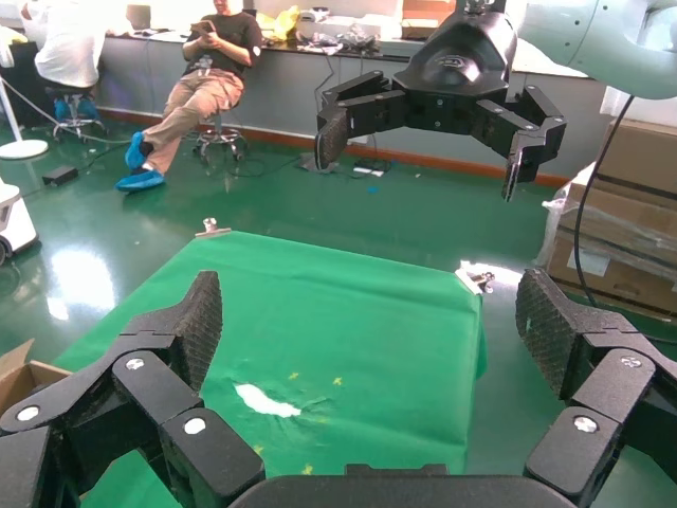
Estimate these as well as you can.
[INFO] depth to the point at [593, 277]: 1.84 m.
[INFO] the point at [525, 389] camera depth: 1.53 m.
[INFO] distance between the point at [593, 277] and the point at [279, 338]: 1.57 m.
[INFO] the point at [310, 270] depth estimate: 0.90 m.
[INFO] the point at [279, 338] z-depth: 0.74 m.
